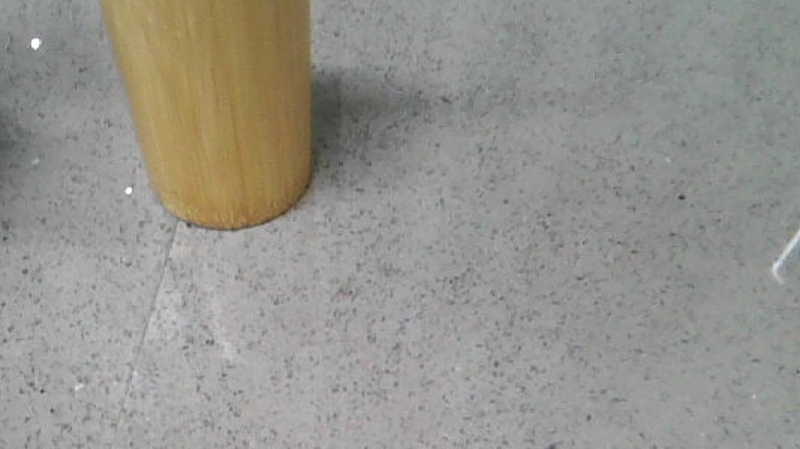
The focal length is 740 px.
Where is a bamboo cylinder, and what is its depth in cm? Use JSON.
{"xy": [214, 65], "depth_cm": 27.1}
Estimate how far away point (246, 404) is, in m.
0.30
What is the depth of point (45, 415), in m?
0.30
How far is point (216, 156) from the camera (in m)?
0.31
